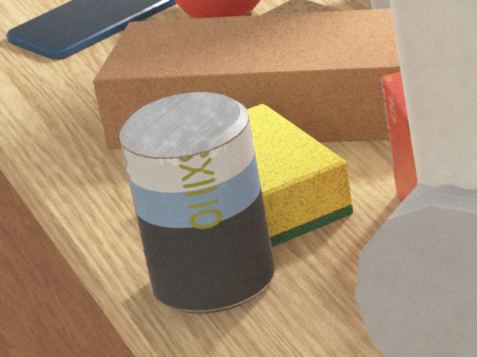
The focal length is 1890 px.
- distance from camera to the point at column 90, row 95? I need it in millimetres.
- 1373 mm.
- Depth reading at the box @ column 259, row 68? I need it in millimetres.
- 1243 mm.
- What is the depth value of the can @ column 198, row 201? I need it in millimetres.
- 1052 mm.
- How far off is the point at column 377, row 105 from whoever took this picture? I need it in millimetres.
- 1230 mm.
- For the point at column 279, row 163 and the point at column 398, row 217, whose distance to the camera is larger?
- The point at column 279, row 163.
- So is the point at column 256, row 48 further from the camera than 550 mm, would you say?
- Yes.
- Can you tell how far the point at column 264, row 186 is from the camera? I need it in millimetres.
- 1134 mm.
